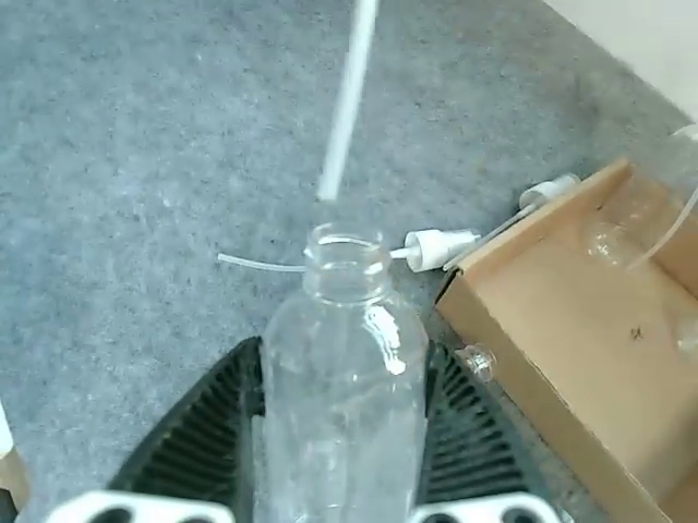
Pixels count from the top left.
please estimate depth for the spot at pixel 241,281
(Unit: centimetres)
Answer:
~26.6 cm
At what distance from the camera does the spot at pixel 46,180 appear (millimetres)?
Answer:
~279 mm
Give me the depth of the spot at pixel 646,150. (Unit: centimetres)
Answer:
~37.3 cm
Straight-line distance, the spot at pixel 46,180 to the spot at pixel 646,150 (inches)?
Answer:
~16.0 in
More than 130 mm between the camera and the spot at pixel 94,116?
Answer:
yes
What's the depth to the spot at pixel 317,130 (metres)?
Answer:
~0.333 m
